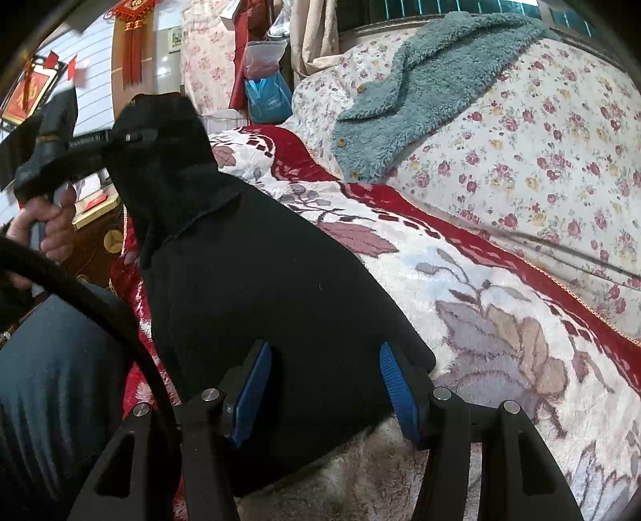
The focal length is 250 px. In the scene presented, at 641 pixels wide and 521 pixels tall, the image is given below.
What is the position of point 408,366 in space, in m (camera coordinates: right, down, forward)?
(0.035, 0.034, 0.090)

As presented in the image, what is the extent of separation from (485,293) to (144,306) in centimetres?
30.6

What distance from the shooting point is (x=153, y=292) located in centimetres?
15.6

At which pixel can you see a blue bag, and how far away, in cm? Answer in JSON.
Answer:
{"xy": [267, 98], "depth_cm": 85.8}

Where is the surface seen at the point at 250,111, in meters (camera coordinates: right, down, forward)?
(-0.354, -0.832, 0.952)

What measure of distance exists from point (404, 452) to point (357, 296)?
0.288ft

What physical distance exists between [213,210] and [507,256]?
370mm

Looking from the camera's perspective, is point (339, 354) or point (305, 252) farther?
point (305, 252)

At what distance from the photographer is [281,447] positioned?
0.088 meters

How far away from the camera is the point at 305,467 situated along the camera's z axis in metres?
0.085

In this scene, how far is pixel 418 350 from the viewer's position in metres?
0.122

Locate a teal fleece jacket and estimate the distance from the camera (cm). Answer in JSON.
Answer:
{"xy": [425, 84], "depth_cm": 37.8}

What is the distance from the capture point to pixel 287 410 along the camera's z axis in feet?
0.326

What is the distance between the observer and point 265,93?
2.735 ft

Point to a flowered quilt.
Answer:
(541,160)

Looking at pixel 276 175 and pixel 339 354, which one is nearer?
pixel 339 354

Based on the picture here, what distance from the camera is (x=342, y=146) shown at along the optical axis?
0.546 metres

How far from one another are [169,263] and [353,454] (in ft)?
0.598

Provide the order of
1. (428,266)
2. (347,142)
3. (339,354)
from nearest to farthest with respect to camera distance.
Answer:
(339,354) → (428,266) → (347,142)

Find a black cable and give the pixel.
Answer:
[100, 305]

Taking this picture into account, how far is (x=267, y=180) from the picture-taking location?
0.553 m
